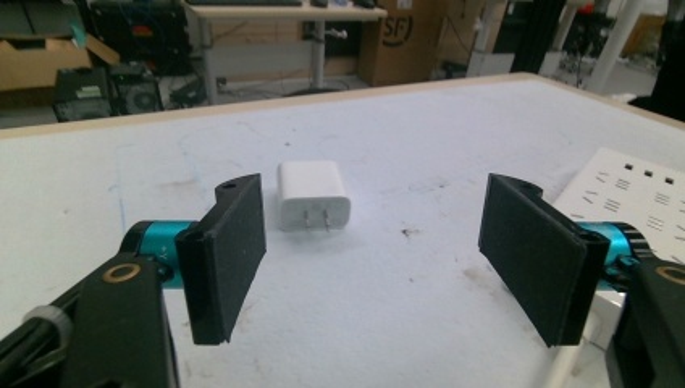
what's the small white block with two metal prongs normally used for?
it plugs into a wall outlet to charge devices like phones.
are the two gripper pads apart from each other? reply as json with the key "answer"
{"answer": "yes"}
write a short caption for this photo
robot gripper over a white tabletop
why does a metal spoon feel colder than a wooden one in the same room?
metal conducts heat away from your hand faster than wood does.
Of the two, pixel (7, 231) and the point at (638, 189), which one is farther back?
point at (638, 189)
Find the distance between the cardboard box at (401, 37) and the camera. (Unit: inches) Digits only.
100.9
